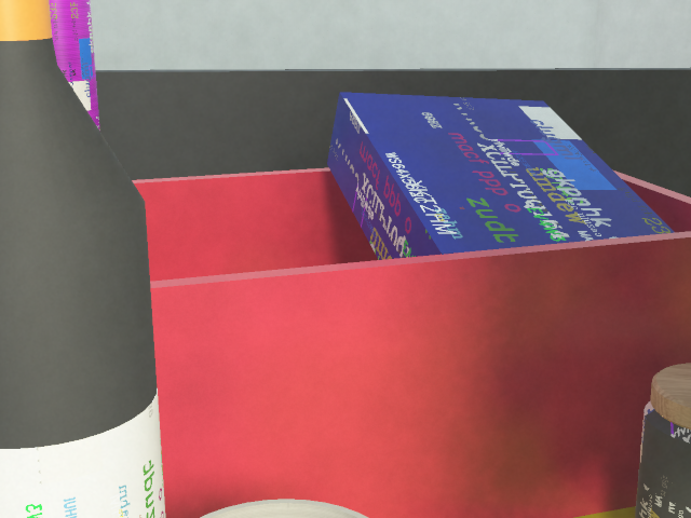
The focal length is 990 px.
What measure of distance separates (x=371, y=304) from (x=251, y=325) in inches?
2.54

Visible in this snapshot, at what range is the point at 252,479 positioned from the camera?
0.527 meters

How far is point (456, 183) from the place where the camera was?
1.996 feet

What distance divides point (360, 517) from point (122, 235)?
141 mm

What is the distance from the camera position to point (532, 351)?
21.92 inches

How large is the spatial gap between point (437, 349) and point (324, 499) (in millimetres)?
103

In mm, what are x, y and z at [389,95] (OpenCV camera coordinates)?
(31, -117, 709)

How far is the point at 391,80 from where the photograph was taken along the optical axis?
1.039m

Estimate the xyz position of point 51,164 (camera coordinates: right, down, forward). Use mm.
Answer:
(-101, -33, 344)

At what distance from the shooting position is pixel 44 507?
36.4cm

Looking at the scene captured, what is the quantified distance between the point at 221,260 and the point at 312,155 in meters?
0.336

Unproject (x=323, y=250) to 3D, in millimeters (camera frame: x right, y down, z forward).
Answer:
(-17, -6, 772)

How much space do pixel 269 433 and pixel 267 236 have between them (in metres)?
0.257

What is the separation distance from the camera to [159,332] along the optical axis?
49.0cm

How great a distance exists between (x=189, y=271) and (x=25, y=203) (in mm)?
408

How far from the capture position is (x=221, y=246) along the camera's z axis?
0.747m

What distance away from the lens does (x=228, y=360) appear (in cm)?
50.5

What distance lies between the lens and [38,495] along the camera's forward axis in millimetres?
362
